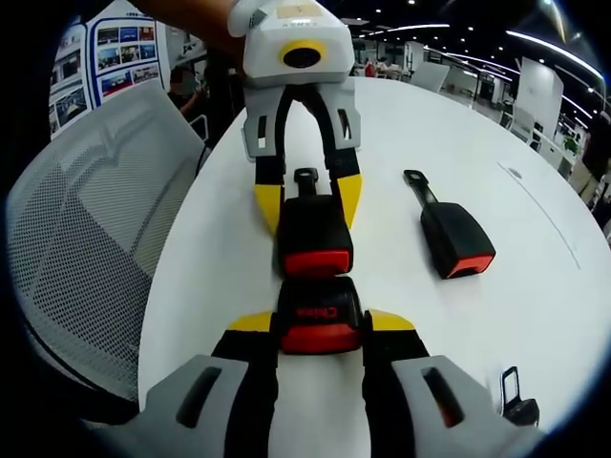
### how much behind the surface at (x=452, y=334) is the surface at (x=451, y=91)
About 135 inches

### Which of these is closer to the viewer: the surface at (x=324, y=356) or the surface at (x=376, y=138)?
The surface at (x=324, y=356)

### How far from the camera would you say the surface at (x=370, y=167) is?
About 11 inches

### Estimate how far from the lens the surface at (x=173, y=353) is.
About 4 inches

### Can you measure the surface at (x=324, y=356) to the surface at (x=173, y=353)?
About 5 inches

